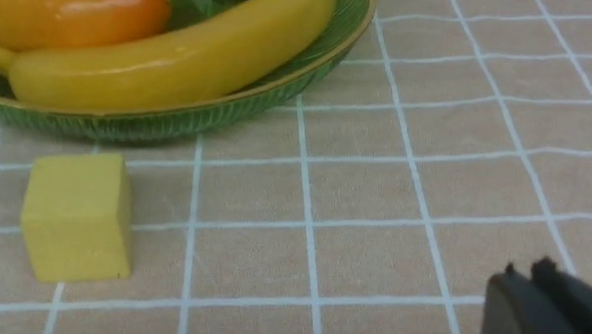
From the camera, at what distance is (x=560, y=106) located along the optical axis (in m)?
0.37

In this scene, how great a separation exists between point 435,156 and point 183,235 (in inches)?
4.76

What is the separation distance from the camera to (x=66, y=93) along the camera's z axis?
323 millimetres

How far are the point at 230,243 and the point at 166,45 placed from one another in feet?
0.32

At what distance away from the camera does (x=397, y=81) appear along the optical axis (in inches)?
15.17

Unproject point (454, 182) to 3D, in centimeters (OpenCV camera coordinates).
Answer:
(6.9, 0.6, 32.8)

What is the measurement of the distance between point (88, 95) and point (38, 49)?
4.2cm

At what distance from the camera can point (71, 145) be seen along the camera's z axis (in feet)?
1.13

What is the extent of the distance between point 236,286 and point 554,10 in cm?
27.1

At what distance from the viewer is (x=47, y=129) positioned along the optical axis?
1.055 ft

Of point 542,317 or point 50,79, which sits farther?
point 50,79

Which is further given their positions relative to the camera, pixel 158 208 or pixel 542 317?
pixel 158 208

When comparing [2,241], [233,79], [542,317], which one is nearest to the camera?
[542,317]

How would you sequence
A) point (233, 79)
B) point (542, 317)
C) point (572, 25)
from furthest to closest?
1. point (572, 25)
2. point (233, 79)
3. point (542, 317)

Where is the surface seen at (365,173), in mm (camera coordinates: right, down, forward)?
(31, 3, 331)

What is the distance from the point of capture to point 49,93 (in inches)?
12.76

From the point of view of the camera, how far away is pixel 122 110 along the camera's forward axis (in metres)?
0.31

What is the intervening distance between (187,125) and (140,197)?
0.124 ft

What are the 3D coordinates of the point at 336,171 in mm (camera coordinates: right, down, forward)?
(18, 2, 332)

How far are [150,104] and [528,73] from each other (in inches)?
7.75

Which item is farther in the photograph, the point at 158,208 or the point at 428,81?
the point at 428,81

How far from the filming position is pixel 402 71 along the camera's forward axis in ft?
1.29

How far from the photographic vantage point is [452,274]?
289 millimetres
